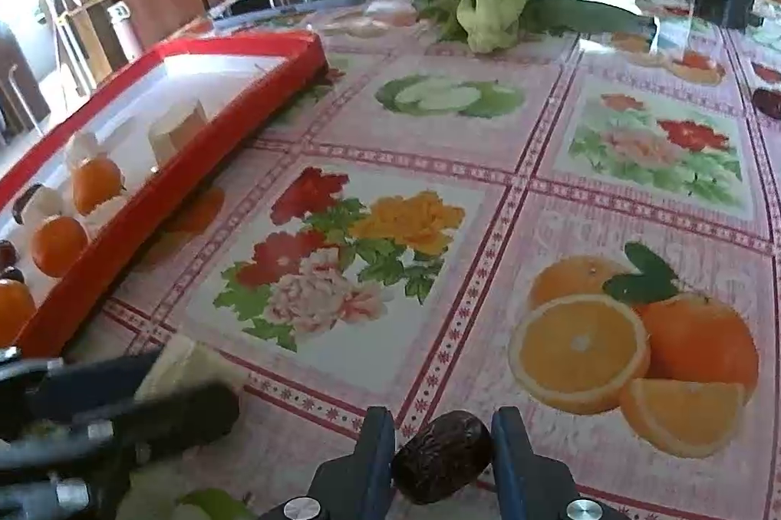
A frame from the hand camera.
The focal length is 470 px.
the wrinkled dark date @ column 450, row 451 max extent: 1.0 inches.
